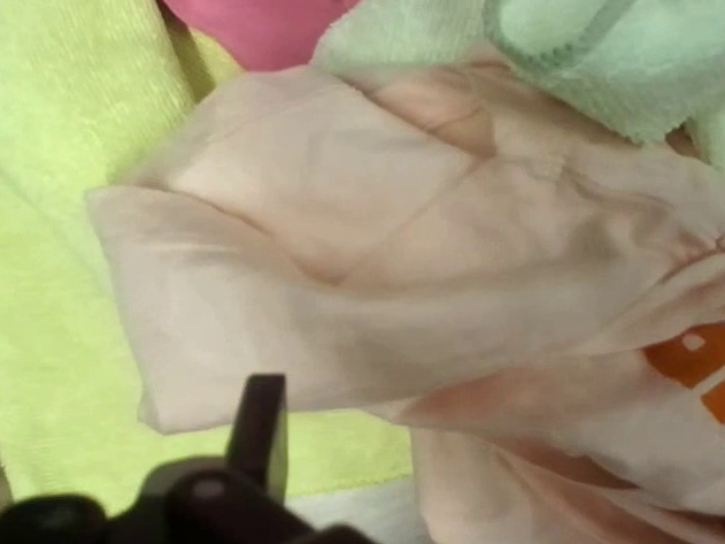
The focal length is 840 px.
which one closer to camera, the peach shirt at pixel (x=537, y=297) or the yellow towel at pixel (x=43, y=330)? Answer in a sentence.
I'd say the peach shirt.
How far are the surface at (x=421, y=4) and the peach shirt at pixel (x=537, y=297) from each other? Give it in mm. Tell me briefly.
97mm or so.
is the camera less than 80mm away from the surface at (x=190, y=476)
No.
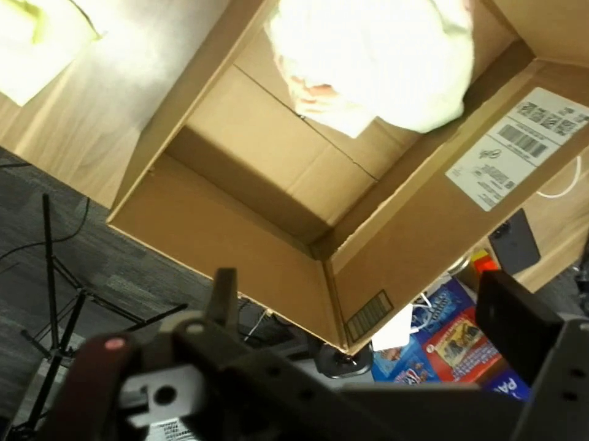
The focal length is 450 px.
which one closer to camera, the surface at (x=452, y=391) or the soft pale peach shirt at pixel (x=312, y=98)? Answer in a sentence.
I'd say the surface at (x=452, y=391).
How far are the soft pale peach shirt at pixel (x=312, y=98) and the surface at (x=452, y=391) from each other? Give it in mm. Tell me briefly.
595mm or so.
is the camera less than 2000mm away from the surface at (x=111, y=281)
Yes.
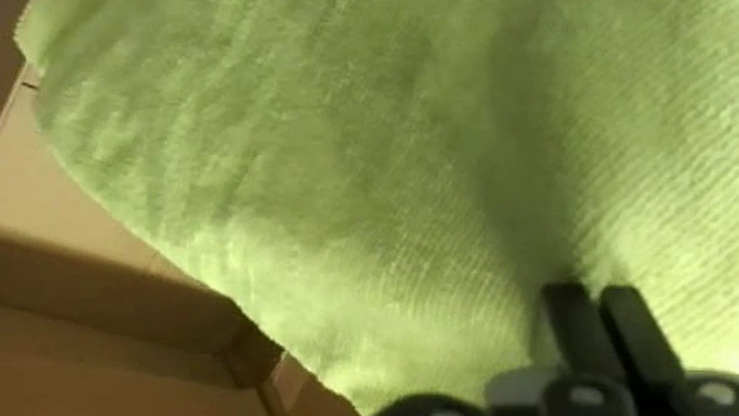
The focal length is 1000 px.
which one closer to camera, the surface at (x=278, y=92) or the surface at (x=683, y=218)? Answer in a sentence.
I'd say the surface at (x=683, y=218).
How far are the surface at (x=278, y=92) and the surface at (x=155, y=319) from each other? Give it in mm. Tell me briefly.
675mm or so.
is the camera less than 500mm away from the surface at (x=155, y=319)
No.
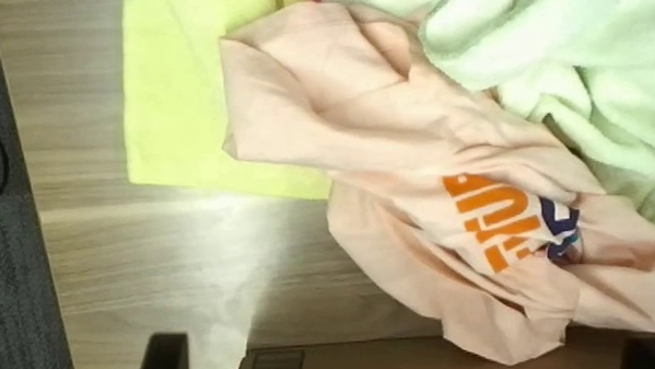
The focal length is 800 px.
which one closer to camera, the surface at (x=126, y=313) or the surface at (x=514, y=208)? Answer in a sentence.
I'd say the surface at (x=514, y=208).
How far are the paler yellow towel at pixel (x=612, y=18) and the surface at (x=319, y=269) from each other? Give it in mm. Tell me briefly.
254mm or so.
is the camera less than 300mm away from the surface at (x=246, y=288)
No.
